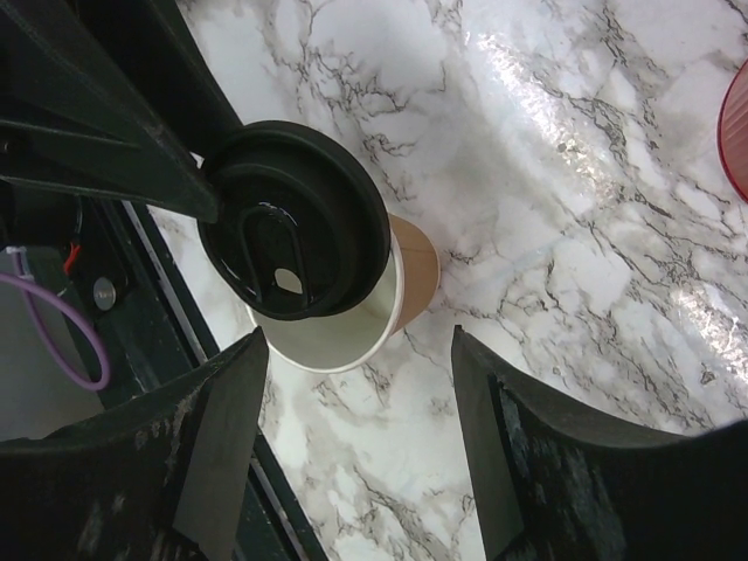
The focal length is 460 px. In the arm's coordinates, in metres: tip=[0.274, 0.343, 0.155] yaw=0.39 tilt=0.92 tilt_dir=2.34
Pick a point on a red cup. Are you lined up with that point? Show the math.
Red cup: pixel (731, 108)
Going straight down, the gripper lands at: (469, 307)
Gap right in the picture ≈ 0.125 m
Gap up in the picture ≈ 0.097 m
Picture right, in the arm's axes = (cos(yaw), sin(yaw)) = (cos(0.39), sin(0.39)) = (0.925, 0.380)
Picture up, in the arm's axes = (-sin(yaw), cos(yaw)) = (-0.380, 0.925)
Move = gap right · picture right + gap up · picture up = 0.125 · (0.925, 0.380) + 0.097 · (-0.380, 0.925) = (0.079, 0.137) m
Target = tip + move = (0.274, 0.343) + (0.079, 0.137) = (0.353, 0.480) m
Distance to move = √(0.079² + 0.137²) = 0.158 m
Lined up (within 0.02 m)? 0.158 ≥ 0.02, so no
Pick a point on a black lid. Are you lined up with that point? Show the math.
Black lid: pixel (302, 210)
Going straight down, the gripper lands at: (469, 307)
Gap right in the picture ≈ -0.029 m
Gap up in the picture ≈ 0.045 m
Picture right, in the arm's axes = (cos(yaw), sin(yaw)) = (cos(0.39), sin(0.39)) = (0.925, 0.380)
Picture up, in the arm's axes = (-sin(yaw), cos(yaw)) = (-0.380, 0.925)
Move = gap right · picture right + gap up · picture up = -0.029 · (0.925, 0.380) + 0.045 · (-0.380, 0.925) = (-0.044, 0.031) m
Target = tip + move = (0.274, 0.343) + (-0.044, 0.031) = (0.230, 0.374) m
Distance to move = √((-0.044)² + 0.031²) = 0.054 m
Lined up (within 0.02 m)? 0.054 ≥ 0.02, so no
